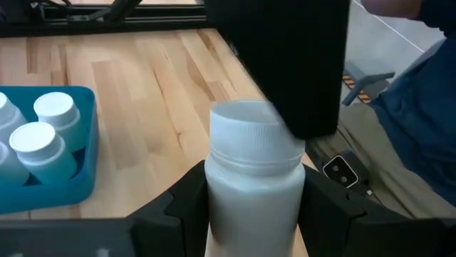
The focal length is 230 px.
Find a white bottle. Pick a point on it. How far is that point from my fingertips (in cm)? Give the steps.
Where the fingertips would meet: pixel (251, 171), depth ≈ 11.0 cm
White bottle: pixel (255, 173), depth ≈ 7.7 cm
Ahead = object depth - fingertip depth = 7.7 - 11.0 = -3.3 cm
Right of the fingertips ≈ -0.2 cm
Down from the fingertips ≈ -0.5 cm
Distance = √(ahead² + right² + down²) = √((-3.3)² + (-0.2)² + (-0.5)²) = 3.3 cm
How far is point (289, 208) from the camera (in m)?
0.082
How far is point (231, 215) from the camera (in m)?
0.082
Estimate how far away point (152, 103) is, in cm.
37.9
